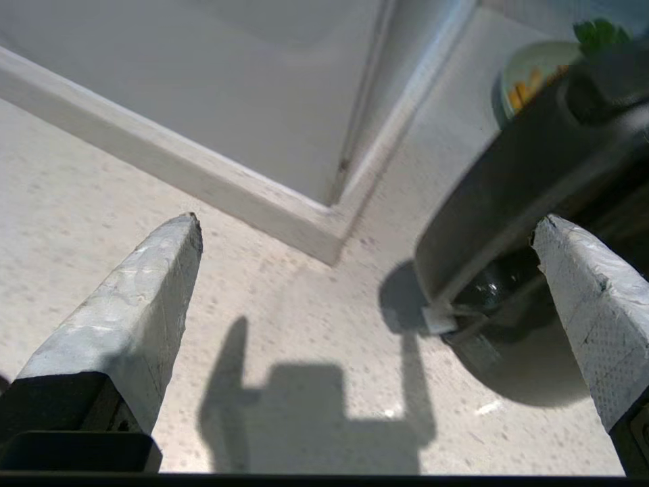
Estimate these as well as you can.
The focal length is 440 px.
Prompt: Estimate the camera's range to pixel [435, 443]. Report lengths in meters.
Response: approx. 0.271 metres

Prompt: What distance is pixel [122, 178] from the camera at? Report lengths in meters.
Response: approx. 0.334 metres

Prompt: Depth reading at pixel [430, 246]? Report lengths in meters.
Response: approx. 0.192 metres

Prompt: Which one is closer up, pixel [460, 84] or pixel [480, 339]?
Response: pixel [480, 339]

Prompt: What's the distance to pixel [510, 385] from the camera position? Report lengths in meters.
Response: approx. 0.278 metres

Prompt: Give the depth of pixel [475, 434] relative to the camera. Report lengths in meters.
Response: approx. 0.277 metres

